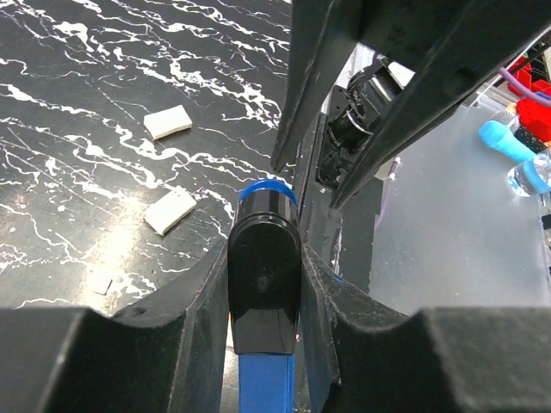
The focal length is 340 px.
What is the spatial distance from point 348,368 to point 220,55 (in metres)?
0.546

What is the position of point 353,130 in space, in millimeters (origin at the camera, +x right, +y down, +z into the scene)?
(124, -116, 496)

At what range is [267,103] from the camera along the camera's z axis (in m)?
0.524

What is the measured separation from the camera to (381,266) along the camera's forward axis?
49.0 cm

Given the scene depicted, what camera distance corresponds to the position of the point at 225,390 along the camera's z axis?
0.361 m

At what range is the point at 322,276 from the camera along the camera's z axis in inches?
3.98

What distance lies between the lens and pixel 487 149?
0.682 metres

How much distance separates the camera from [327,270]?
106 mm

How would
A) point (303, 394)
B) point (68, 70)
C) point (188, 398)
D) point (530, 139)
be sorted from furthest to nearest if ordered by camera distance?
1. point (530, 139)
2. point (68, 70)
3. point (303, 394)
4. point (188, 398)

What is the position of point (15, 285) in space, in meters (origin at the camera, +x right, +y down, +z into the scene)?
(-0.251, 0.075, 0.329)

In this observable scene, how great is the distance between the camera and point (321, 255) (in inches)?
18.22

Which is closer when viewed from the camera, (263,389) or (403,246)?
(263,389)

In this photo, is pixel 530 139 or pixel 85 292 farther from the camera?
pixel 530 139

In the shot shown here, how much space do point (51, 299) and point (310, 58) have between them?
0.346 metres

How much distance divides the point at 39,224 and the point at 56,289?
0.074 metres

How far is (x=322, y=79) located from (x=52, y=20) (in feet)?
1.570

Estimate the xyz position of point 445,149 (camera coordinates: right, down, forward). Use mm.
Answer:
(335, -114, 637)

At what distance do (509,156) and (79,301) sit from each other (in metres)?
0.786

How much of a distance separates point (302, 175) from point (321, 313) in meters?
0.419

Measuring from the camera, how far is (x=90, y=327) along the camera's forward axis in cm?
3.8

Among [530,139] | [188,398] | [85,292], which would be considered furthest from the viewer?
[530,139]

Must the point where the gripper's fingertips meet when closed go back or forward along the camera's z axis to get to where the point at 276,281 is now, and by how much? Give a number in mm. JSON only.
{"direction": "back", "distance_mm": 23}

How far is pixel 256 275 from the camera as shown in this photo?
125mm

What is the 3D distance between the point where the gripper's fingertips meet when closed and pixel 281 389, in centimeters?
6.6

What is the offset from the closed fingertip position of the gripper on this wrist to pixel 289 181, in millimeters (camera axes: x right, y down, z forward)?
(31, -57, 336)

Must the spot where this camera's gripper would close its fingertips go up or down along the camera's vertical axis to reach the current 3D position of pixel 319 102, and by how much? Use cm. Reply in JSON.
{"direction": "up", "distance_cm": 6.9}

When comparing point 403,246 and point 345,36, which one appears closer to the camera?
point 345,36
